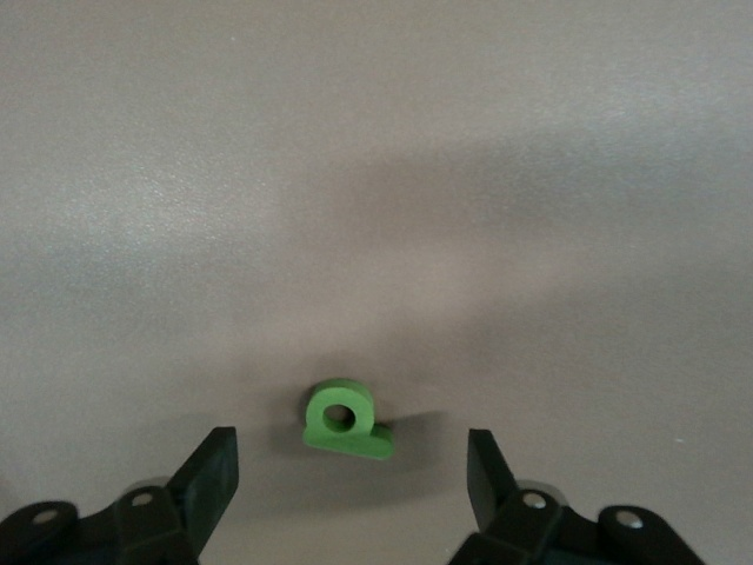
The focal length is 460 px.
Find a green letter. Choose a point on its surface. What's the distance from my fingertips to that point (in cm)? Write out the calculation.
Where the fingertips would meet: pixel (351, 460), depth ≈ 16.4 cm
Green letter: pixel (344, 420), depth ≈ 16.6 cm
Forward = object depth − fingertip depth = 16.6 − 16.4 = 0.2 cm
Right of the fingertips ≈ -0.3 cm
Down from the fingertips ≈ -1.4 cm
Distance = √(forward² + right² + down²) = √(0.2² + (-0.3)² + (-1.4)²) = 1.4 cm
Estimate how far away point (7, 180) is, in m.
0.15
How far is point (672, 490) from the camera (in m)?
0.17
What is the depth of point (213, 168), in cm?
15.1
